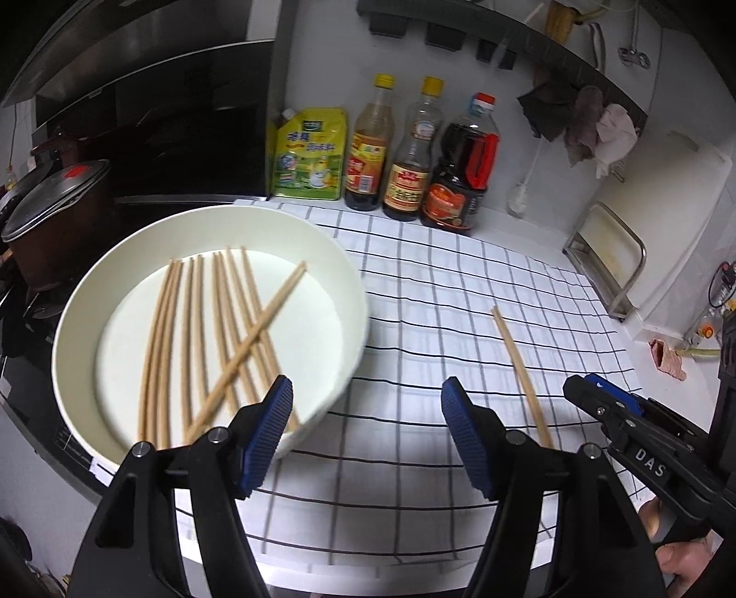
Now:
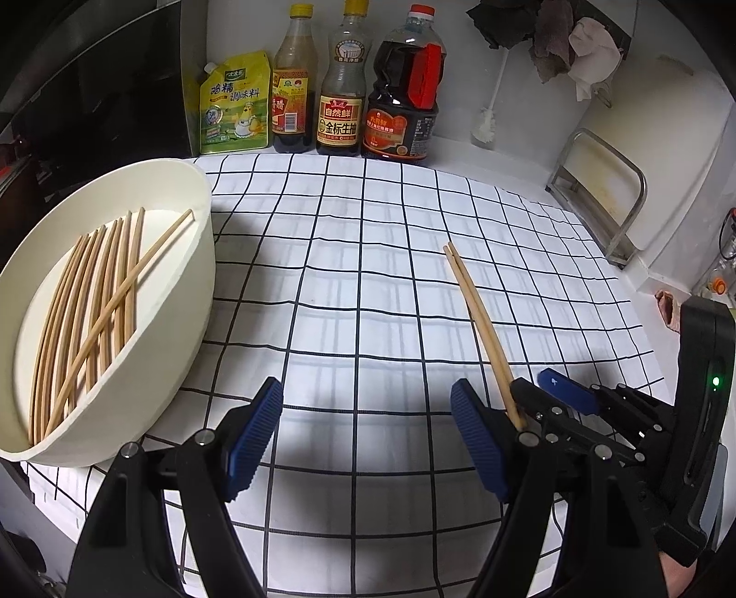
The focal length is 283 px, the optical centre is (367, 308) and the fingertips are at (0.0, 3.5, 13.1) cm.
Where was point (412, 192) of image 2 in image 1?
[466, 261]
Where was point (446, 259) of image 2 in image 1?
[494, 319]
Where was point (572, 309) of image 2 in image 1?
[580, 358]
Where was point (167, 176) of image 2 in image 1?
[277, 225]
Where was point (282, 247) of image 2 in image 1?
[378, 302]
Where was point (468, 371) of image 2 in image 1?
[512, 400]
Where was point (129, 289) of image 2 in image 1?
[262, 328]
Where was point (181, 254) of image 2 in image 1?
[310, 306]
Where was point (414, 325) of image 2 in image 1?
[478, 368]
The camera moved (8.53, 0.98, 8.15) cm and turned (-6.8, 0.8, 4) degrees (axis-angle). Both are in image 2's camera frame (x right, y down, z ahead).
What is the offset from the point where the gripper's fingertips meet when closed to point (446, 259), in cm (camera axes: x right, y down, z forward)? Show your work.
In image 1: (494, 319)
Lens distortion: too large to triangulate
Estimated depth ≈ 26.6 cm
Right of the camera ≈ 7.7 cm
Down from the camera ≈ -4.8 cm
From the fingertips = (right, down, depth) − fingertips = (7.7, -4.8, 26.6) − (0.0, 3.5, 13.1) = (7.7, -8.3, 13.5) cm
Between the fingers? no
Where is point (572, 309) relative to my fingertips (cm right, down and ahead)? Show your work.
In image 1: (580, 358)
Lens distortion: too large to triangulate
Estimated depth ≈ 25.2 cm
Right of the camera ≈ 22.5 cm
Down from the camera ≈ 0.1 cm
From the fingertips = (right, down, depth) − fingertips = (22.5, 0.1, 25.2) − (0.0, 3.5, 13.1) = (22.5, -3.4, 12.1) cm
Between the fingers? no
